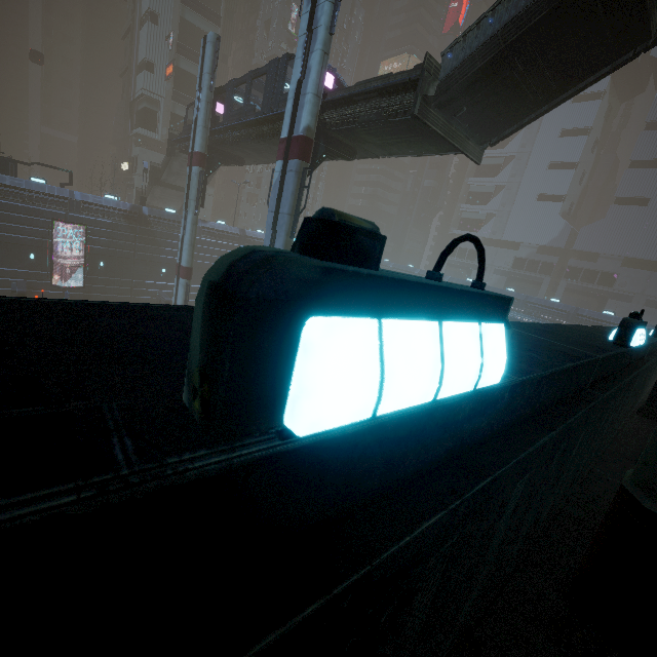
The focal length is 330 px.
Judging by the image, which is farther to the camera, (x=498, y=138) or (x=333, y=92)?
(x=333, y=92)

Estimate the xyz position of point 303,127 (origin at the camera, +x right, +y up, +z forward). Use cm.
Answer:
(-119, 946, 1549)

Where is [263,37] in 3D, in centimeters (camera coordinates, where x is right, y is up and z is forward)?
(-1132, 5055, 5706)

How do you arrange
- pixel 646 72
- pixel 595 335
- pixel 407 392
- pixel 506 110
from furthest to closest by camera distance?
pixel 646 72 > pixel 506 110 > pixel 595 335 > pixel 407 392

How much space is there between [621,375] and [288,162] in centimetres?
1591

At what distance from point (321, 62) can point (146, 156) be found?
4706 centimetres

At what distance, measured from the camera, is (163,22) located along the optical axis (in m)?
46.6

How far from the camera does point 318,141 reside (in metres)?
17.0

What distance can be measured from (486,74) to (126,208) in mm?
36310

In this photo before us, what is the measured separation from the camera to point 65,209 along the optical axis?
32.6m

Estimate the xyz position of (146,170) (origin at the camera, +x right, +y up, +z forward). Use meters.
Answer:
(-20.66, 17.87, 37.25)

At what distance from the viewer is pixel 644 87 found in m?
62.9

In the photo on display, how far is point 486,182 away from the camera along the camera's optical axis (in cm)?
7456

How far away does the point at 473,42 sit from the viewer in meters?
11.3

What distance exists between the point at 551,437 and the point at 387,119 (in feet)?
50.2

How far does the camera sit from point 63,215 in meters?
31.7

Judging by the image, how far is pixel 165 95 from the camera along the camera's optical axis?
4903 cm

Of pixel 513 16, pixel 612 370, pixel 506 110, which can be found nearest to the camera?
pixel 612 370

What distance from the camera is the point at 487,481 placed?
55.7 inches

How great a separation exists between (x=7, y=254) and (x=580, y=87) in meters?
43.1

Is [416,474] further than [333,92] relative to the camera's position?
No

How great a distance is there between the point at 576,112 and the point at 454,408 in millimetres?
87048

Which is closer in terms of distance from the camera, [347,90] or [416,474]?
[416,474]
